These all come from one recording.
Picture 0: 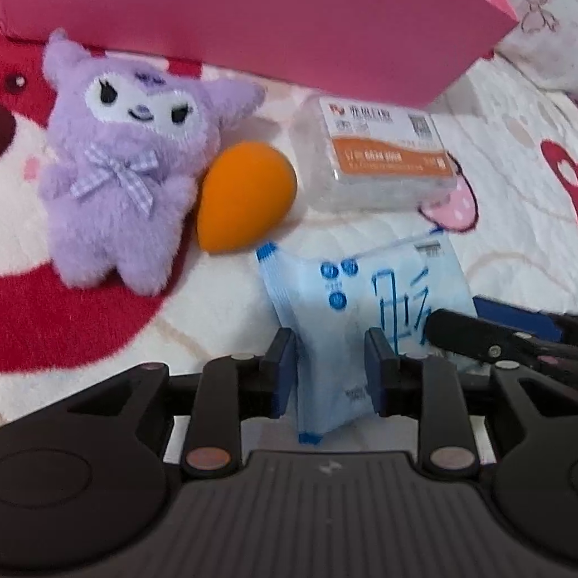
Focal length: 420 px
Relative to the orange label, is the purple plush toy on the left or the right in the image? left
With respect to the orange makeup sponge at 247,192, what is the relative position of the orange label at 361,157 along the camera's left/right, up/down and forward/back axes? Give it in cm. right: 5.4; up: 2.5; forward: 4.5
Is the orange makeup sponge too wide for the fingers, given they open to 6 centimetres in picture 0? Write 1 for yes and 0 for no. 0
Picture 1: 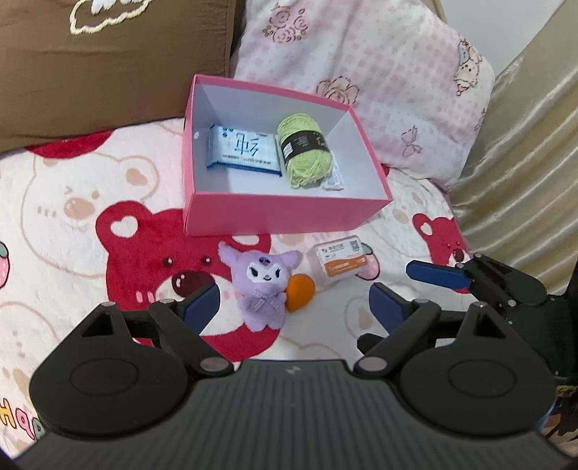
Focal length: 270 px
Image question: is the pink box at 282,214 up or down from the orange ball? up
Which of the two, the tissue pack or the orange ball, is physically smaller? orange ball
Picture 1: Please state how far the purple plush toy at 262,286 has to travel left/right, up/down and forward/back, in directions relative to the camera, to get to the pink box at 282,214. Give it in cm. right: 2.6; up: 9.7; forward: 2.0
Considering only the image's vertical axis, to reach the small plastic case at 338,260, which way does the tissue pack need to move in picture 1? down
